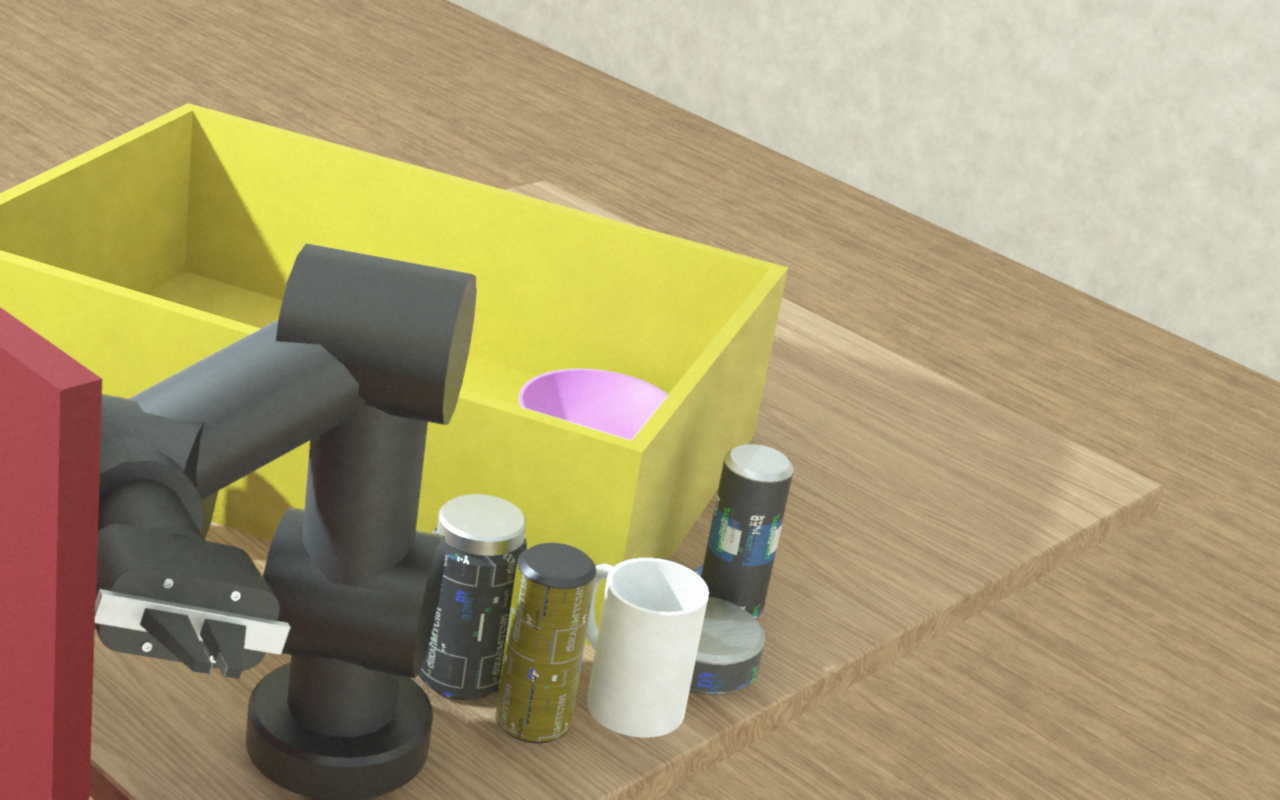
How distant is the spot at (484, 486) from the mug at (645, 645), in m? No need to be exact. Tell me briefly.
Approximately 0.2 meters.
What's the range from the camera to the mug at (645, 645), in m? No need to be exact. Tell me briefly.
Depth: 1.3 meters.
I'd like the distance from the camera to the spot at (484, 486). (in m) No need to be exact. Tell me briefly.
Depth: 1.4 meters.
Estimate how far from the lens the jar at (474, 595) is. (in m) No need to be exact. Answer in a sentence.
The jar at (474, 595) sits about 1.3 meters away.
